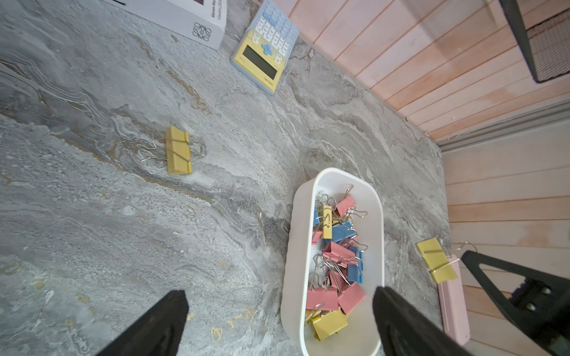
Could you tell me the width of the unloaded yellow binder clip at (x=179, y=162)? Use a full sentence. The unloaded yellow binder clip at (x=179, y=162) measures 0.025m across.
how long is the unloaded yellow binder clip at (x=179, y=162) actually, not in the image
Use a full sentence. In real life, the unloaded yellow binder clip at (x=179, y=162) is about 0.050m long.
